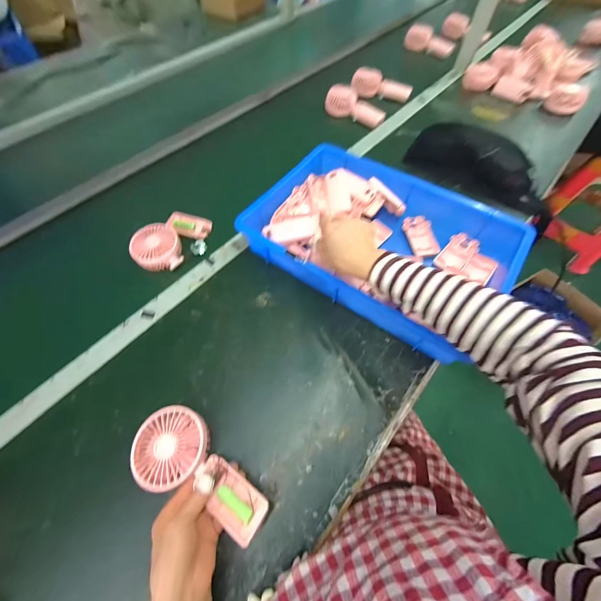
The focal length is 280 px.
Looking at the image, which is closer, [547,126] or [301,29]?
[547,126]

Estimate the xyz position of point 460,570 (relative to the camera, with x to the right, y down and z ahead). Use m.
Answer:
(0.112, 0.189, 0.194)

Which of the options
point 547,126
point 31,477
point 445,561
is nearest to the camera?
point 445,561

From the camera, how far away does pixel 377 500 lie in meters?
0.36

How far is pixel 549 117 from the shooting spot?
78.0cm

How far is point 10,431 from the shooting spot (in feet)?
1.27

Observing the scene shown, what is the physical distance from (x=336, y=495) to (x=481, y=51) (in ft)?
4.83

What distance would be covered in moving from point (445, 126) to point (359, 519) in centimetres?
77.2

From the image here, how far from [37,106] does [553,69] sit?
5.188ft

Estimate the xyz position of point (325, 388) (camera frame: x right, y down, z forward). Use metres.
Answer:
(0.037, 0.132, 0.413)

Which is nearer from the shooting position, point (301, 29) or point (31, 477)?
point (31, 477)

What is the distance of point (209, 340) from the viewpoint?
0.47 metres

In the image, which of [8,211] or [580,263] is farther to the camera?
[580,263]

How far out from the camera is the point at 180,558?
0.866ft

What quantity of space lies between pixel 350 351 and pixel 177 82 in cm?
136.0

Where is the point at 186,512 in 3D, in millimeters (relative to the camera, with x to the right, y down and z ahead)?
(-120, 223, 290)

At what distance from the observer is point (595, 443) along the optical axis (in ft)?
0.60

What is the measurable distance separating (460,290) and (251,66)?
1.45 m

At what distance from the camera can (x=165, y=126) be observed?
1.22 m

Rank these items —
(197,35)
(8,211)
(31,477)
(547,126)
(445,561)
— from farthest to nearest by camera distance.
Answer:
(197,35)
(8,211)
(547,126)
(31,477)
(445,561)

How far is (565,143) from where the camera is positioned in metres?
0.72

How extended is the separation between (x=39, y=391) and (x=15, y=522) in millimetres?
162

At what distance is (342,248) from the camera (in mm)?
369
